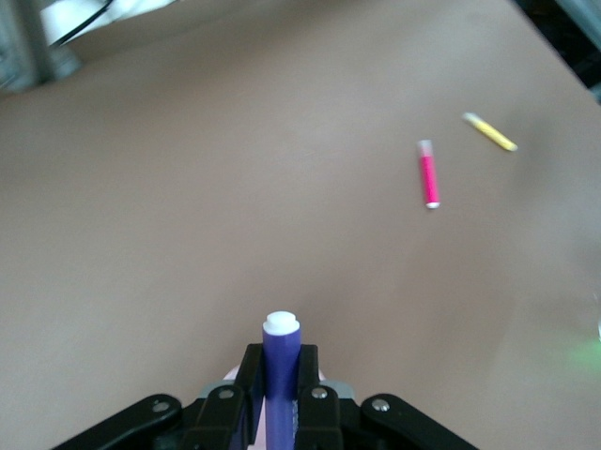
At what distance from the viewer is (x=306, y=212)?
50.3 centimetres

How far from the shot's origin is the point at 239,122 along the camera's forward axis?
0.51 meters

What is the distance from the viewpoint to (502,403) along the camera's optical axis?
0.53 m

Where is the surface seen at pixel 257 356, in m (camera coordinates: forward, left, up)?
(0.150, 0.019, -0.053)

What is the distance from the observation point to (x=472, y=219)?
0.64 metres

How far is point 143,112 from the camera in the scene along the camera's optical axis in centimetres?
45.5

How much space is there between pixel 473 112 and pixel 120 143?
66.6 centimetres

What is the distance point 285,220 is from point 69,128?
0.28m

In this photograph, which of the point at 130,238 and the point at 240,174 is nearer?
the point at 130,238

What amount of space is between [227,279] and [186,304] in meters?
0.05

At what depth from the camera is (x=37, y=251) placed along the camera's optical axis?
14.10 inches

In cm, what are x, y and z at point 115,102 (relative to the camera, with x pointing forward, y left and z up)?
(44.4, 23.1, 15.6)

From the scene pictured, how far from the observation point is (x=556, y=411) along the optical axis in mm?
566

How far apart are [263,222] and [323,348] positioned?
0.571 ft

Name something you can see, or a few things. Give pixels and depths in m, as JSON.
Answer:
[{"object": "pink pen", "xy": [427, 175], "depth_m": 0.617}, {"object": "purple pen", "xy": [281, 374], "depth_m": 0.150}]

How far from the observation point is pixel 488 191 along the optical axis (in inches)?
26.87

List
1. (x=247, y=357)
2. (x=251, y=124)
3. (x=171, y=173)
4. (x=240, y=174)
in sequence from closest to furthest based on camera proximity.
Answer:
(x=247, y=357) → (x=171, y=173) → (x=240, y=174) → (x=251, y=124)

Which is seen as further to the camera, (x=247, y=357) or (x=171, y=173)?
(x=171, y=173)
